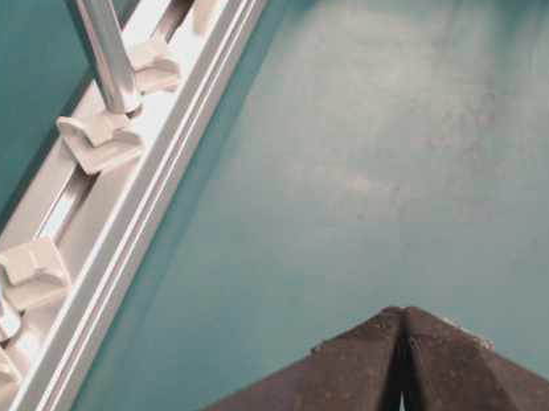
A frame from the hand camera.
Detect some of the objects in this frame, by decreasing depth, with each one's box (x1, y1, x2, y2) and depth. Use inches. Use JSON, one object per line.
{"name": "white plastic clip", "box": [128, 34, 181, 94], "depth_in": 10.5}
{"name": "white plastic clip", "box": [57, 111, 143, 176], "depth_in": 9.8}

